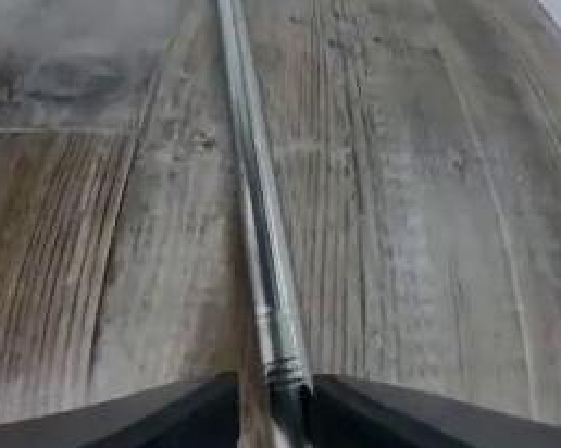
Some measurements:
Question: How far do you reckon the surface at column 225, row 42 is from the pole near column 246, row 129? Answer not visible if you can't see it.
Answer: 2.8 inches

